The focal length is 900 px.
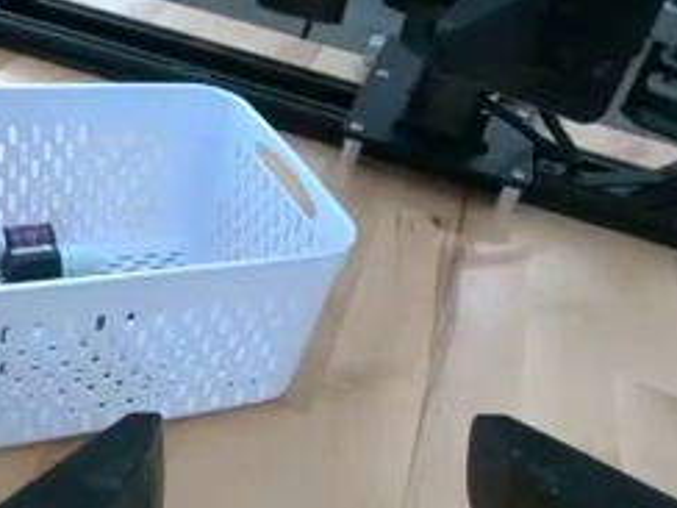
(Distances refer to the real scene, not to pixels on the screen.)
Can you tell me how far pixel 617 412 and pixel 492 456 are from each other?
14.60 inches

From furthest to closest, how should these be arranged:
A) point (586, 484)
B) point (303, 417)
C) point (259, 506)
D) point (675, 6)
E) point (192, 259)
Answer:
point (192, 259)
point (303, 417)
point (259, 506)
point (675, 6)
point (586, 484)

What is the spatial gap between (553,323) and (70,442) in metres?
0.274

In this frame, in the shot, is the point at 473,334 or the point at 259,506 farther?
the point at 473,334

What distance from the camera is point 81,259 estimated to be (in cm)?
43.8

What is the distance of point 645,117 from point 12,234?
0.279 metres

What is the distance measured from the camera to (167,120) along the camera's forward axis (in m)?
0.428

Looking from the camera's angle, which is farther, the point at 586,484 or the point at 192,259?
the point at 192,259

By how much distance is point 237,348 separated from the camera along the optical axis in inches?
13.54

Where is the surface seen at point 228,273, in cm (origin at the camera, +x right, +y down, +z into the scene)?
(-3.9, 0.7, 31.1)

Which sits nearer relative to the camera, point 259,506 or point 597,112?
point 597,112

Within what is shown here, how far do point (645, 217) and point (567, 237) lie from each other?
5.7 centimetres

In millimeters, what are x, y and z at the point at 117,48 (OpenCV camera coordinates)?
(-159, -147, 640)

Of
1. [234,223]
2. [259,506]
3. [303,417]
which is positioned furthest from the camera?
[234,223]

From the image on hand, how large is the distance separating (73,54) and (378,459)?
390 millimetres

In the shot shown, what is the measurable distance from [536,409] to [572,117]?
21.0 centimetres

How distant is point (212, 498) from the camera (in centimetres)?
33.7

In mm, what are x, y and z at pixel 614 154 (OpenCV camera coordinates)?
(204, -74, 704)

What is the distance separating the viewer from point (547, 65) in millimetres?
241

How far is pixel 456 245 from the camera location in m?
0.544

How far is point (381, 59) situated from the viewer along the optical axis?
27.43 inches

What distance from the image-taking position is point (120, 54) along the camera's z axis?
624 millimetres

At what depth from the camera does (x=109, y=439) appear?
3.76 inches
